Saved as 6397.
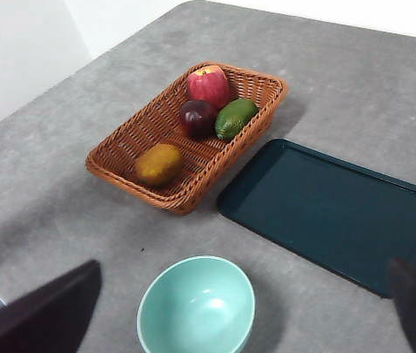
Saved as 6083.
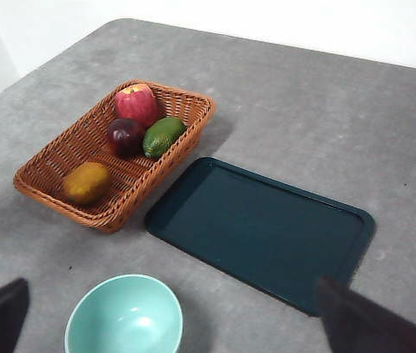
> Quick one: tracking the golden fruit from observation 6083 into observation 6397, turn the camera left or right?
right
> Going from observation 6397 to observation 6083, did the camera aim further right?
yes
